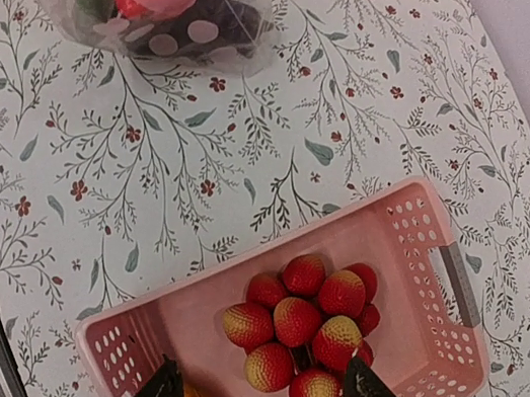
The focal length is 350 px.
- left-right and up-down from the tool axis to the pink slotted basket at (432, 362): right 18.1 centimetres; down 19.5 centimetres
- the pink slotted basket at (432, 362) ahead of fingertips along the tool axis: 13.4 centimetres
